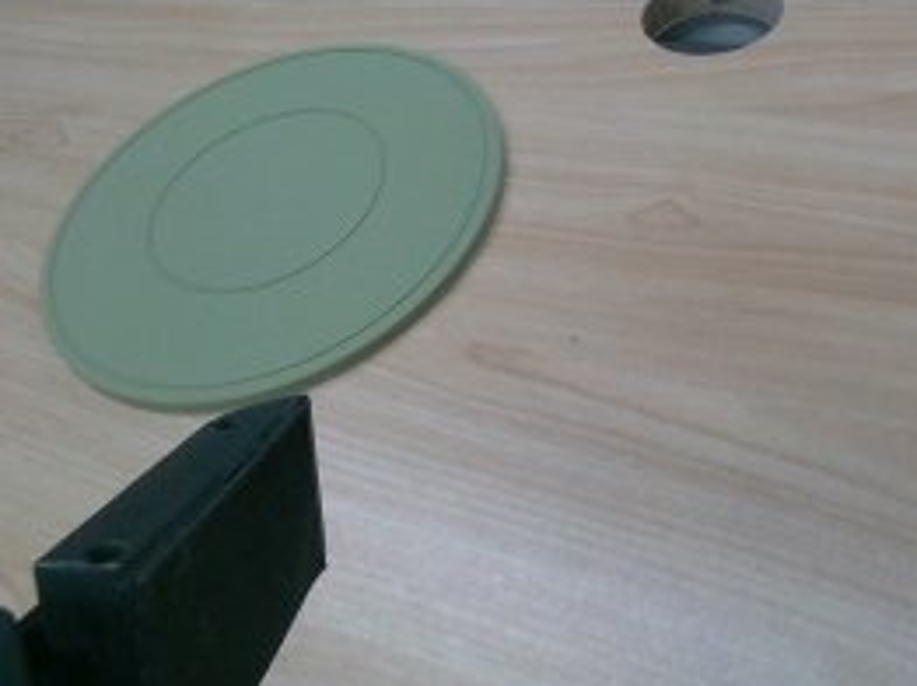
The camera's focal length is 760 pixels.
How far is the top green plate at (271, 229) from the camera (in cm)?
24.5
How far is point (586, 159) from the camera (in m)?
0.242
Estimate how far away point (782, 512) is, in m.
0.170
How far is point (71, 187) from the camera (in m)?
0.283
